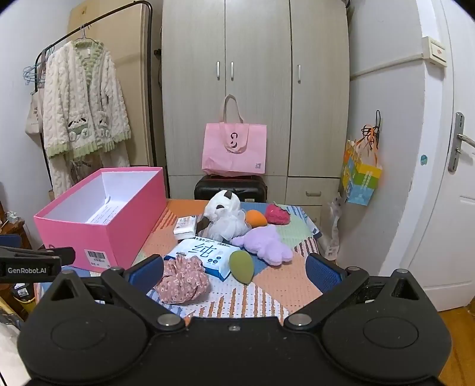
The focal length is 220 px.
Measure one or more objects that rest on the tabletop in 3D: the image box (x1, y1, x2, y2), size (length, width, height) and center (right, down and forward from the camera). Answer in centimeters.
pink floral scrunchie: [155, 255, 210, 304], [7.7, 6.9, 4.1], [-8.0, 13.4, 30.6] cm
green oval plush toy: [229, 251, 254, 284], [3.9, 3.5, 3.8], [0.7, 12.2, 34.2] cm

